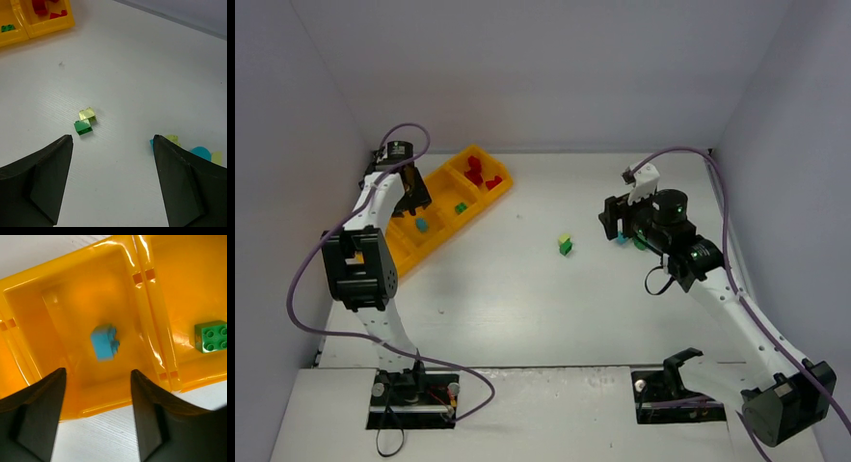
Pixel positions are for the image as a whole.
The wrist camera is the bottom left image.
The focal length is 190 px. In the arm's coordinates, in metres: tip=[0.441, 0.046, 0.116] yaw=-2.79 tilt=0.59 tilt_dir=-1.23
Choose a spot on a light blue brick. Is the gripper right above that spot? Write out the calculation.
Light blue brick: pixel (105, 343)
Going straight down, the gripper lands at: (98, 353)
Gap right in the image ~ 0.007 m
Gap up in the image ~ 0.011 m
Image right, in the arm's axes = (cos(yaw), sin(yaw)) = (cos(-2.79), sin(-2.79)) = (-0.939, -0.344)
Image up, in the arm's axes = (-sin(yaw), cos(yaw)) = (0.344, -0.939)
Move = gap right * image right + gap up * image up = 0.007 * (-0.939, -0.344) + 0.011 * (0.344, -0.939) = (-0.003, -0.013) m
Target = tip + move = (0.441, 0.046) + (-0.003, -0.013) = (0.438, 0.033) m
Distance to move = sqrt((-0.003)**2 + (-0.013)**2) = 0.013 m
Lined up (within 0.02 m)? 0.013 < 0.02, so yes
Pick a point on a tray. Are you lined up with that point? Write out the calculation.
Tray: pixel (144, 277)
Going straight down, the gripper lands at: (98, 353)
Gap right in the image ~ 0.035 m
Gap up in the image ~ 0.072 m
Image right, in the arm's axes = (cos(yaw), sin(yaw)) = (cos(-2.79), sin(-2.79)) = (-0.939, -0.344)
Image up, in the arm's axes = (-sin(yaw), cos(yaw)) = (0.344, -0.939)
Move = gap right * image right + gap up * image up = 0.035 * (-0.939, -0.344) + 0.072 * (0.344, -0.939) = (-0.008, -0.080) m
Target = tip + move = (0.441, 0.046) + (-0.008, -0.080) = (0.433, -0.034) m
Distance to move = sqrt((-0.008)**2 + (-0.080)**2) = 0.080 m
Lined up (within 0.02 m)? 0.080 >= 0.02, so no
